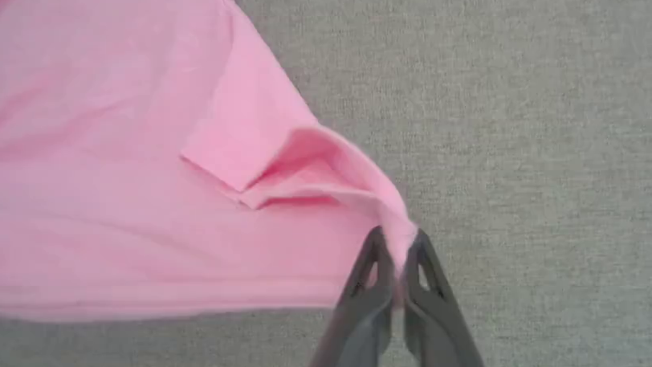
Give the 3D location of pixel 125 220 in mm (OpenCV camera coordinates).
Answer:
(-93, 18, 201)

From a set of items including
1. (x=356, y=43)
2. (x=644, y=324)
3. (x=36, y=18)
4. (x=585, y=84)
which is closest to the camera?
(x=644, y=324)

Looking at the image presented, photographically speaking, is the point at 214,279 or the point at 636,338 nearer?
the point at 636,338

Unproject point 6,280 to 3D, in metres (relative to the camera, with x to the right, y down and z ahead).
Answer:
(-0.158, 0.049, 0.214)

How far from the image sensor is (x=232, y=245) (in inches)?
7.27

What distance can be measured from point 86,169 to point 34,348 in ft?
0.33

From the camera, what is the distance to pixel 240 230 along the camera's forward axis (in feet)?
0.60

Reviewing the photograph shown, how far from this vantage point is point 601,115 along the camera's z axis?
0.503 ft

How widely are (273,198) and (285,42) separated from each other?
0.279 feet

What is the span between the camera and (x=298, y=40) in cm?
20.8

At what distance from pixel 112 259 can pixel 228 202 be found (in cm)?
6.4

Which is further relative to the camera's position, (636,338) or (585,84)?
(585,84)

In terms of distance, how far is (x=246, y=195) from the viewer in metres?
0.18

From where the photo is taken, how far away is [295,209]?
17.6cm

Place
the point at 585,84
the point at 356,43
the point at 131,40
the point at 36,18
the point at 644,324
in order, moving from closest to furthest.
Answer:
the point at 644,324
the point at 585,84
the point at 356,43
the point at 131,40
the point at 36,18

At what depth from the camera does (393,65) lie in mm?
188

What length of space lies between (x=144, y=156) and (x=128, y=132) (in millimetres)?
18

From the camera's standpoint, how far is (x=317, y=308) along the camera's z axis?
0.17 m

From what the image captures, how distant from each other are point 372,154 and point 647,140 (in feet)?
0.38

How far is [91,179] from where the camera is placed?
0.22m

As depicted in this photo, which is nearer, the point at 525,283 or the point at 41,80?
the point at 525,283

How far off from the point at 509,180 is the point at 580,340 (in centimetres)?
7.0

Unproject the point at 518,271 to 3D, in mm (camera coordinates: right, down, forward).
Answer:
(79, 36, 153)
